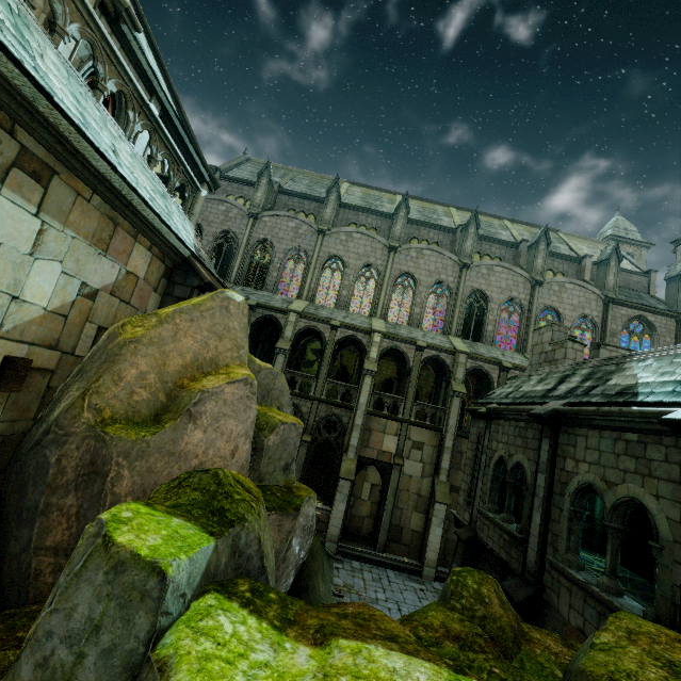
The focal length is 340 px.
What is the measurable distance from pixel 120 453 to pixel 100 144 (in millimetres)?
4782

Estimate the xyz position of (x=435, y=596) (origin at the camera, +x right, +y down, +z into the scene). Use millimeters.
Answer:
(5117, 13799, 18466)

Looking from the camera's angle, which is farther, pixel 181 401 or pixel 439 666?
pixel 181 401

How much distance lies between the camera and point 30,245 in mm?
4832

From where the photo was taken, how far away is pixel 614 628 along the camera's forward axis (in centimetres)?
445

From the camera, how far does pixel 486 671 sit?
11.2 ft

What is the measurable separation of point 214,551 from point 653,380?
8.78 metres

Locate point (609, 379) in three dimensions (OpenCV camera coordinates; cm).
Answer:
(668, 97, 851)

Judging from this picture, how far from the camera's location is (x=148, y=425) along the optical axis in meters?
4.66

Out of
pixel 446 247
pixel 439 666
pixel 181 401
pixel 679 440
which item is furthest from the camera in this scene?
pixel 446 247

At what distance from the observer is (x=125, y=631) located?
7.31 ft

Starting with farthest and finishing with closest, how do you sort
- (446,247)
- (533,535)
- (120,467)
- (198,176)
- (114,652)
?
(446,247)
(198,176)
(533,535)
(120,467)
(114,652)

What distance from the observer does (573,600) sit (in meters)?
7.01

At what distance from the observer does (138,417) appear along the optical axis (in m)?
4.67

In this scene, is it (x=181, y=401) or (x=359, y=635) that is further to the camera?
(x=181, y=401)

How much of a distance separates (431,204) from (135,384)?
38668 millimetres

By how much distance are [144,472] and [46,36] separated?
672 cm

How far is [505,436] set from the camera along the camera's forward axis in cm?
1114

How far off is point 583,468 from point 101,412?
9.25 metres

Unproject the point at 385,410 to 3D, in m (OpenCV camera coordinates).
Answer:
(2.98, 4.67, 22.77)

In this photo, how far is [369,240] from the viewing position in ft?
93.1

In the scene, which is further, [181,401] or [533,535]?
[533,535]

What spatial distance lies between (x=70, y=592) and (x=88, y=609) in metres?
0.20
